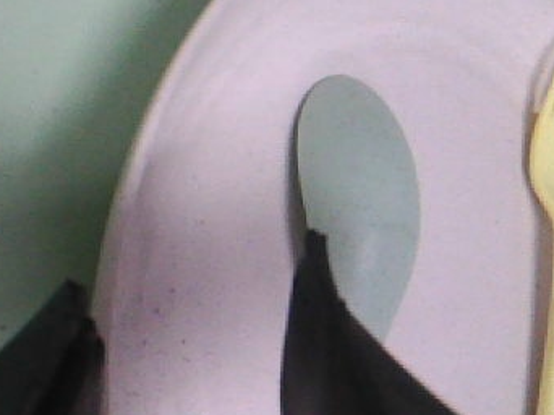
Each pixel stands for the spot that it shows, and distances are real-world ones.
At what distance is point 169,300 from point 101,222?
22mm

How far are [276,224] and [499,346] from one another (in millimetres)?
95

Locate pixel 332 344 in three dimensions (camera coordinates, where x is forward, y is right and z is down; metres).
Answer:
(0.109, 0.007, 0.018)

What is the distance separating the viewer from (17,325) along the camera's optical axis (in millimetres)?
156

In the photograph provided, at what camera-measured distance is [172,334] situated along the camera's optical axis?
176 mm

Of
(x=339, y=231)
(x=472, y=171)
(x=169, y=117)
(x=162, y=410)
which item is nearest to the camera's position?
(x=169, y=117)

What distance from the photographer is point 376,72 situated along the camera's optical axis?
214 millimetres

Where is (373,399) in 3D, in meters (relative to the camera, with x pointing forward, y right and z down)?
(0.093, 0.011, 0.022)

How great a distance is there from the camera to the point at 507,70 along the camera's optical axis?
0.818ft

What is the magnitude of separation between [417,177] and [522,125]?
0.169ft

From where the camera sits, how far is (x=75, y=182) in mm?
164

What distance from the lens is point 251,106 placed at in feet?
0.601

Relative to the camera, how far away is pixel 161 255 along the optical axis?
17.1cm

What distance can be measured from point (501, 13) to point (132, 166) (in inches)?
5.79

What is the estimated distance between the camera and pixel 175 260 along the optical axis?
0.572 feet

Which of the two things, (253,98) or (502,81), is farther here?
(502,81)

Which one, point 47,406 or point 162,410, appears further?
point 162,410

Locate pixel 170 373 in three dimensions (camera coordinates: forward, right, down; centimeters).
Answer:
(17.4, -2.3, 3.6)

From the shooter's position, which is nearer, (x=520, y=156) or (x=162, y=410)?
(x=162, y=410)

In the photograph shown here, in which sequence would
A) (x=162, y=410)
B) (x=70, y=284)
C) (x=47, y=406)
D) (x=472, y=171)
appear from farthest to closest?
(x=472, y=171) → (x=162, y=410) → (x=70, y=284) → (x=47, y=406)

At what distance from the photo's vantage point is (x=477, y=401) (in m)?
0.241

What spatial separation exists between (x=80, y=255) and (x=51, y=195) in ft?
0.047

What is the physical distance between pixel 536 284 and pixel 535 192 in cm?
2.9
